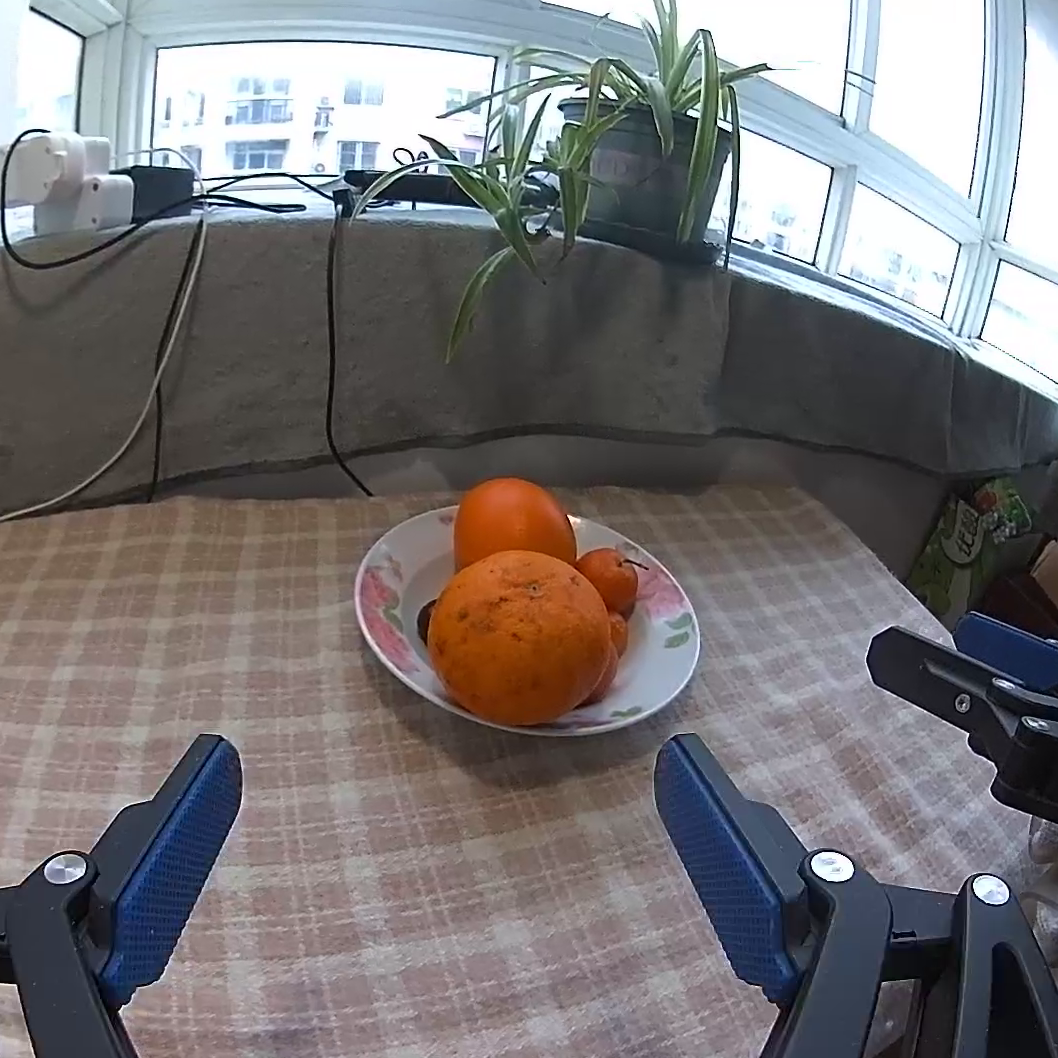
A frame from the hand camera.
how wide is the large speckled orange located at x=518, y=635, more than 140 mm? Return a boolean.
false
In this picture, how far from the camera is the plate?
338 mm
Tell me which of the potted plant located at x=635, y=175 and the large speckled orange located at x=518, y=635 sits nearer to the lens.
the large speckled orange
